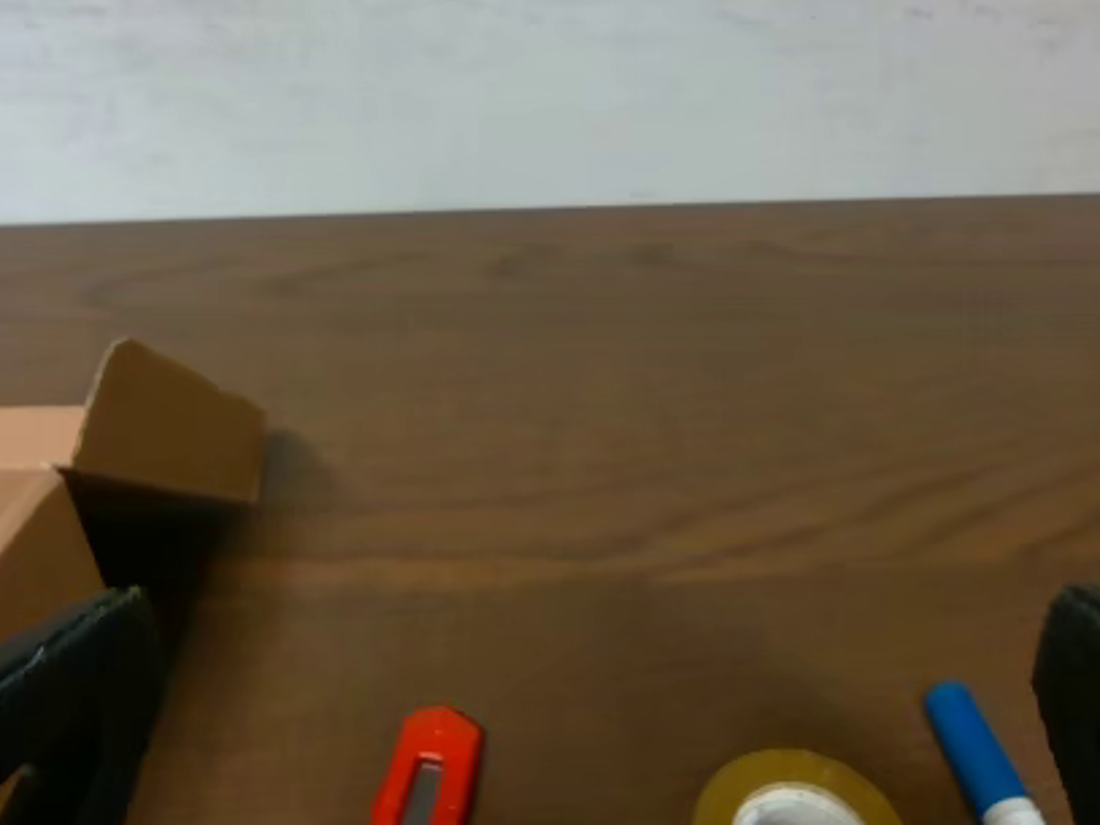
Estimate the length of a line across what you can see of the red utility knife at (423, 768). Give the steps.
Actual span ≈ 2.5 cm
Opposite edges: (393, 761), (475, 780)
Apparent span = √((475 - 393)² + (780 - 761)²) = 84 px
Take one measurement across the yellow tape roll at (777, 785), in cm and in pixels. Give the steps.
Actual span ≈ 4.6 cm
Opposite edges: (706, 787), (877, 787)
Apparent span = 877 - 706 = 171 px
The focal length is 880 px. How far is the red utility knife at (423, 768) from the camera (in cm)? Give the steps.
Distance = focal length · actual span / apparent span = 880 · 2.5 / 84 = 26.2 cm
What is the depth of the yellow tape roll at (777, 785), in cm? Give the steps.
Distance = focal length · actual span / apparent span = 880 · 4.6 / 171 = 23.7 cm
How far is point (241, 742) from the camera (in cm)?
26.7
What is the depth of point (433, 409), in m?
0.414
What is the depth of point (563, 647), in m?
0.299
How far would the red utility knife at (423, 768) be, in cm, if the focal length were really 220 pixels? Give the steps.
Distance = focal length · actual span / apparent span = 220 · 2.5 / 84 = 6.5 cm
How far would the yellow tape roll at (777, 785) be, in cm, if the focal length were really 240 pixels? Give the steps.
Distance = focal length · actual span / apparent span = 240 · 4.6 / 171 = 6.5 cm
